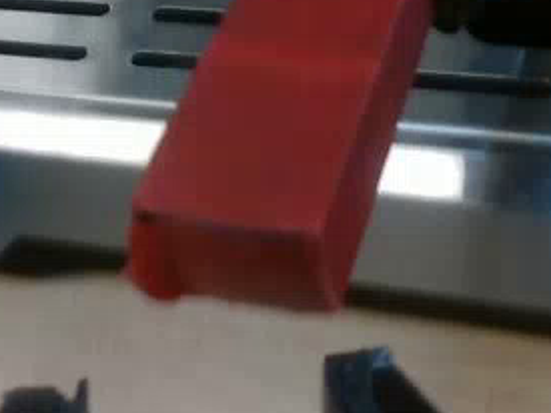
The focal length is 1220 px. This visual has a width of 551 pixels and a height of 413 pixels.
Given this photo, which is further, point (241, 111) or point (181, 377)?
point (181, 377)

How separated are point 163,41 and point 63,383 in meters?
0.09

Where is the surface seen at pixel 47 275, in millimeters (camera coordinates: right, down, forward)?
(-61, 19, 326)

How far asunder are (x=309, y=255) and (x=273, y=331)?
18.3cm

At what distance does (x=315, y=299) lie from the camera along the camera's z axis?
12.6 centimetres

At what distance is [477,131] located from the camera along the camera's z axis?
257 mm

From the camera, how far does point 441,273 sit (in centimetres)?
26.8

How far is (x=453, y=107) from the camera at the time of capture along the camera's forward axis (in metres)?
0.26

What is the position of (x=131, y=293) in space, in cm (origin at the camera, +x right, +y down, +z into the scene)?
(-3.8, 2.3, 31.7)

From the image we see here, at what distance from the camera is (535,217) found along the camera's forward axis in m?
0.25

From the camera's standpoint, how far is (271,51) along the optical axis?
0.444ft

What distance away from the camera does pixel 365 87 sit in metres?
0.13

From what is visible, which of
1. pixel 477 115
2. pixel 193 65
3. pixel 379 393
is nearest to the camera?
pixel 379 393

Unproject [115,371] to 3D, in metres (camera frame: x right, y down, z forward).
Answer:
(-0.040, 0.041, 0.303)

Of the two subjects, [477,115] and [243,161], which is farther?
[477,115]

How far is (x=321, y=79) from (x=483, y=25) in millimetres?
158

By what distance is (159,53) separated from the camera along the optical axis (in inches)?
11.39

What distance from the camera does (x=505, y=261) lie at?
26.0cm

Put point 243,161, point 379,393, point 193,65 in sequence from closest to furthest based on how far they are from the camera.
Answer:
point 379,393
point 243,161
point 193,65

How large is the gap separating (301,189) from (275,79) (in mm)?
16

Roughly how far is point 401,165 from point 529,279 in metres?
0.04

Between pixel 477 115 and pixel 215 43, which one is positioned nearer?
pixel 215 43

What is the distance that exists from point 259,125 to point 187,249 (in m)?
0.01
